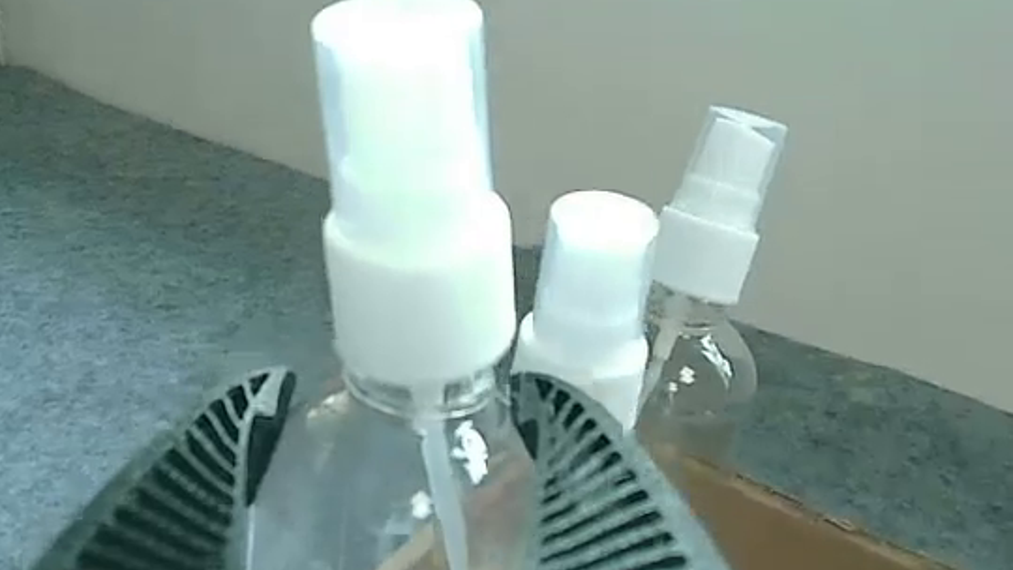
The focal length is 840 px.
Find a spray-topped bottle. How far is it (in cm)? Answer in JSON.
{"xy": [702, 377], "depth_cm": 19.2}
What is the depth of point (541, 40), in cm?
39.8
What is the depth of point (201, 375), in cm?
31.8
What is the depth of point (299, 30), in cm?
47.6
